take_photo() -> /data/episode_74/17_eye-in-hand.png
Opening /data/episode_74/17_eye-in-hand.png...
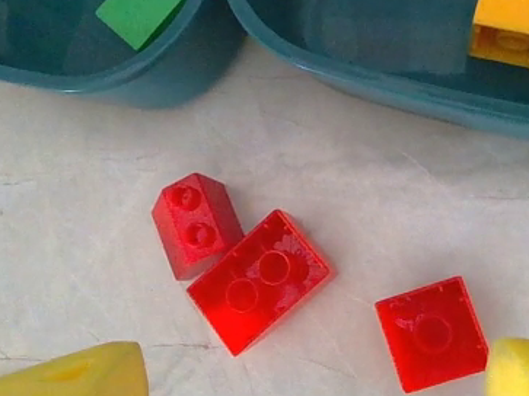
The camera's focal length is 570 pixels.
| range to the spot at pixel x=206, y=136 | 25.6 centimeters |
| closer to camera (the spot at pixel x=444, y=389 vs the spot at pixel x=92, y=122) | the spot at pixel x=444, y=389 |
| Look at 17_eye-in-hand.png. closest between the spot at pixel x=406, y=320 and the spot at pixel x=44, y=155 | the spot at pixel x=406, y=320 |
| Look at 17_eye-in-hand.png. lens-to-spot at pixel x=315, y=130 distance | 24.1 centimeters |
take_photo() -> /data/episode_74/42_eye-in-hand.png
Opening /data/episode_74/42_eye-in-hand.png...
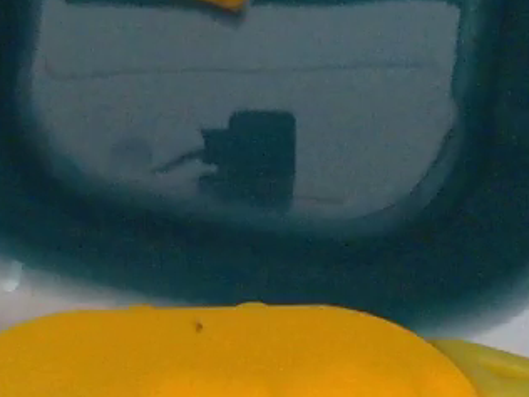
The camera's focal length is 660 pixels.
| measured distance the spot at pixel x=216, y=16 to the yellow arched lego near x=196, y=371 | 14.6 centimeters |
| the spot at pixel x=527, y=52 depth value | 17.9 centimeters |
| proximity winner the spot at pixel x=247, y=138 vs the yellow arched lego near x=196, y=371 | the yellow arched lego near x=196, y=371 |
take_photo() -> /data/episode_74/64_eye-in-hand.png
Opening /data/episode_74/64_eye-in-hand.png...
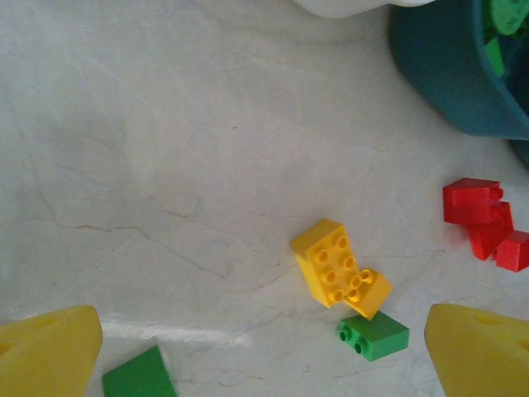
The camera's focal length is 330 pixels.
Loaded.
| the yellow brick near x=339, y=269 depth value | 20.9 centimeters |
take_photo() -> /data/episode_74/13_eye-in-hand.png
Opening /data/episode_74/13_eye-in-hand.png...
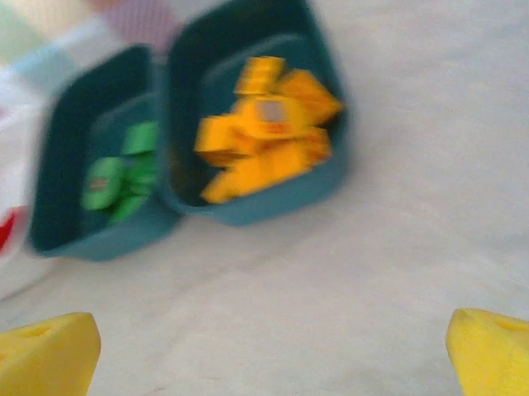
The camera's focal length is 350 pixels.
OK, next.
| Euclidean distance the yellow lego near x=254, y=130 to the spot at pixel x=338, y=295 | 14.5 centimeters |
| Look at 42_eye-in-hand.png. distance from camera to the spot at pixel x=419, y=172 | 20.4 centimeters |
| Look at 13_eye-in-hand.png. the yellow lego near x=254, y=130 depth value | 28.6 centimeters |
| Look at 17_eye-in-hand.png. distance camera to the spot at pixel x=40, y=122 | 28.4 centimeters |
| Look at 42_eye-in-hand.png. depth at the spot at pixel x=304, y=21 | 20.0 centimeters |
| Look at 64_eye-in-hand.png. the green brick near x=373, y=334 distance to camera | 22.6 centimeters |
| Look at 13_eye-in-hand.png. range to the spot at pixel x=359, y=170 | 29.6 centimeters |
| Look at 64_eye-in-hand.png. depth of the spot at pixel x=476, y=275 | 32.1 centimeters |
